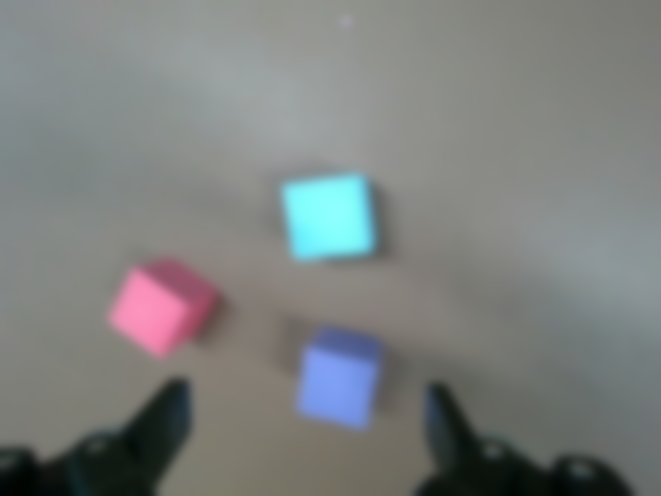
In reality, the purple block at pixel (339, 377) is 6.4cm wide.
